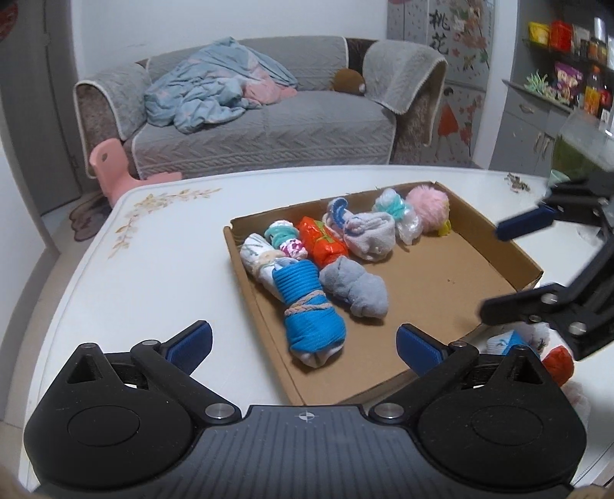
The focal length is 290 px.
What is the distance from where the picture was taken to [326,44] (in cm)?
132.3

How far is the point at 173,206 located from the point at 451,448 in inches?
19.68

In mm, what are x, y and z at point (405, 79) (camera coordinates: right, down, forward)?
(425, -775, 1003)

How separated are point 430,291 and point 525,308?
20.1cm

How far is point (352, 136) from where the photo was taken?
3.784ft

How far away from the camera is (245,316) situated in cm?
29.3

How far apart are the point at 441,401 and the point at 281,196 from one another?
1.436 feet

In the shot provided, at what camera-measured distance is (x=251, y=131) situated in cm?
107.3

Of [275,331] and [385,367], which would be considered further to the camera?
[275,331]

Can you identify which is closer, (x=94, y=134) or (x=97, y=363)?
(x=97, y=363)

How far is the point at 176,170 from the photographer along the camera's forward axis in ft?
3.599

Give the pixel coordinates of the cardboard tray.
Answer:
(246, 269)

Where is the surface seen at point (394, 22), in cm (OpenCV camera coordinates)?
(54.3, -146.9, 125.1)

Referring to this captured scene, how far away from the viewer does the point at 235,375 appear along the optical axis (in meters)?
0.243

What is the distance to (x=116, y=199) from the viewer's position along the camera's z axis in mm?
874

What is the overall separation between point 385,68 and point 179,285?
4.350ft

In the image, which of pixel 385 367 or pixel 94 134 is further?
pixel 94 134

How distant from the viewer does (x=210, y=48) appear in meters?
1.171

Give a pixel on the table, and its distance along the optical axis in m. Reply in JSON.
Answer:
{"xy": [153, 250], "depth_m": 0.368}
